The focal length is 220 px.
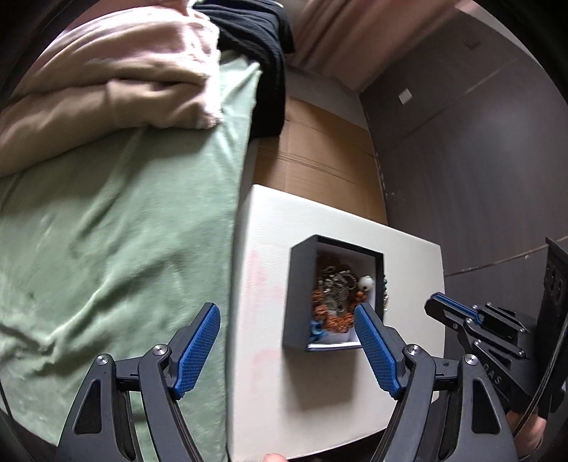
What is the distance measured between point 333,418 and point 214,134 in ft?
1.429

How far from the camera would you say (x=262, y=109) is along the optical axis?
2.007 ft

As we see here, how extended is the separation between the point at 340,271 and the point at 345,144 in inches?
40.71

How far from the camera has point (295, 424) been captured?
20.9 cm

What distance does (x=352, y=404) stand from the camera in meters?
0.247

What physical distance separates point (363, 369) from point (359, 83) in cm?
167.2

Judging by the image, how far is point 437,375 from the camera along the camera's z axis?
60mm

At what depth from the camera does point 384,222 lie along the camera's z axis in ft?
3.362

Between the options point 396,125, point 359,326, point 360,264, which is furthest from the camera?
point 396,125

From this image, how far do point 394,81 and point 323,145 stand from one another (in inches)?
30.04

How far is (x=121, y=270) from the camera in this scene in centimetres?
17.9

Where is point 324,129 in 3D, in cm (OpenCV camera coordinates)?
(20.7, -63.0, 103.7)

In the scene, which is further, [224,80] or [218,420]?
[224,80]

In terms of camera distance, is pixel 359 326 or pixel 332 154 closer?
pixel 359 326

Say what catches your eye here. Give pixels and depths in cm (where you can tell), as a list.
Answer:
- green sheet (124, 220): 19.4 cm
- black open jewelry box (296, 295): 23.0 cm
- dark wall (480, 160)
- white table (269, 391): 21.3 cm
- white bead (365, 281): 25.1 cm

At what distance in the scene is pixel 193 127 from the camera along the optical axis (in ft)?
0.816

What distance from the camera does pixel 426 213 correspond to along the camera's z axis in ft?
2.672

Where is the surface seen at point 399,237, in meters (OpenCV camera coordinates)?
(0.212, -0.018, 0.369)
